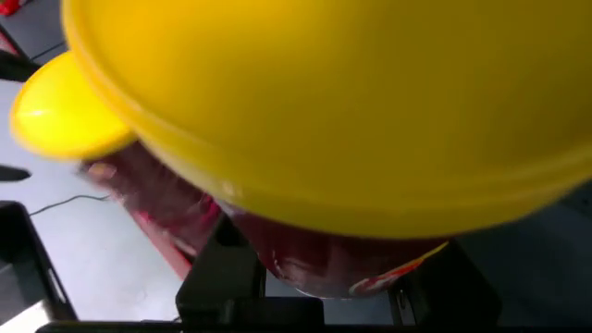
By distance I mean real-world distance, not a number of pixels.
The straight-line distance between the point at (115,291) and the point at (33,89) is 1.35 m.
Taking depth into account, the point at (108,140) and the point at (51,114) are 0.03 m apart.
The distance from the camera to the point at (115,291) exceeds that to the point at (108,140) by 1.10 m.
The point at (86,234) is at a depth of 1.33 m.
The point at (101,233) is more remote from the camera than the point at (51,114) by 1.21 m.
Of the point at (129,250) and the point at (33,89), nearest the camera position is the point at (33,89).
